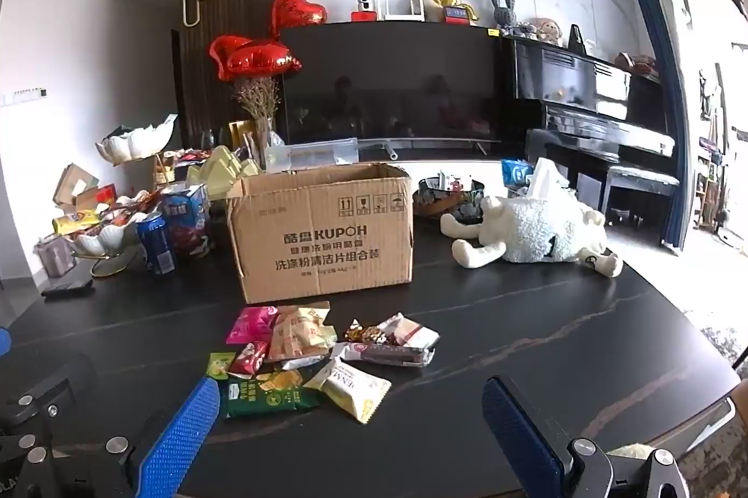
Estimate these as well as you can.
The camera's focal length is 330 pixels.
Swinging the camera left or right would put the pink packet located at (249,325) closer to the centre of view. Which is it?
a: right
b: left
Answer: b
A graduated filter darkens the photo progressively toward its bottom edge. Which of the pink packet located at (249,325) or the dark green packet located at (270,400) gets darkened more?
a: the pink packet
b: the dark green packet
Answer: b
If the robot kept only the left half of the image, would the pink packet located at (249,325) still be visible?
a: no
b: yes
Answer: b
